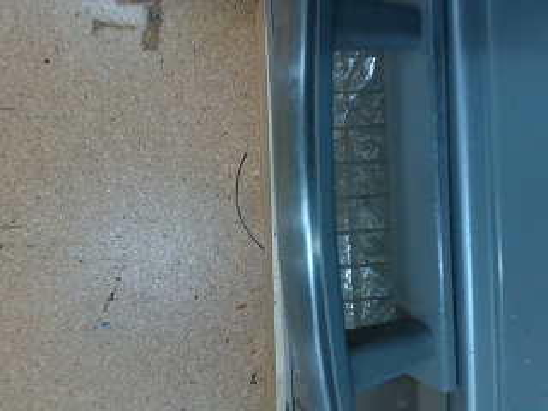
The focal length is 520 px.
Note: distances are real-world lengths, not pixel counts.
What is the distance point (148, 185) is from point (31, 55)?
120 millimetres

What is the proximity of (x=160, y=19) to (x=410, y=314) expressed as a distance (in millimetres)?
294

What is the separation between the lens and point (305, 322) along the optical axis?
0.145 metres

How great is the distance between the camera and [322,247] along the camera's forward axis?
143mm

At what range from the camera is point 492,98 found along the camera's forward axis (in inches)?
6.32

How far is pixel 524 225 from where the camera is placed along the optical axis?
0.533 ft

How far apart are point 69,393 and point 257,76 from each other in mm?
275

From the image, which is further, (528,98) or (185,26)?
(185,26)

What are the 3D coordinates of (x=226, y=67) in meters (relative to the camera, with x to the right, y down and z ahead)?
(-0.041, -0.101, 0.389)

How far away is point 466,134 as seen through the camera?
0.528 ft

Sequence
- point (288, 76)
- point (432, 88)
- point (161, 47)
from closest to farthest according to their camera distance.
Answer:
point (288, 76), point (432, 88), point (161, 47)

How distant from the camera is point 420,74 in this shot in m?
0.167

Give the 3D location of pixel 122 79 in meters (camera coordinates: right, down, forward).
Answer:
(-0.115, -0.089, 0.380)

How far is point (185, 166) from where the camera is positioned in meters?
0.391

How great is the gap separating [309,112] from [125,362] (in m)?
0.320

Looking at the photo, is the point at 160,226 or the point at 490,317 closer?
the point at 490,317

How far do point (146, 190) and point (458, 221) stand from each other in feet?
0.898

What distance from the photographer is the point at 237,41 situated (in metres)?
0.388

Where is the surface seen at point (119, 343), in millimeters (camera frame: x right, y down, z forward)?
(-122, 105, 396)

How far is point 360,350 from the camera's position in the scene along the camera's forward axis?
15.6 centimetres

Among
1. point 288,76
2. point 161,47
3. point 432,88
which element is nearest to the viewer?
point 288,76

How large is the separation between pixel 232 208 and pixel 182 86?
97 millimetres
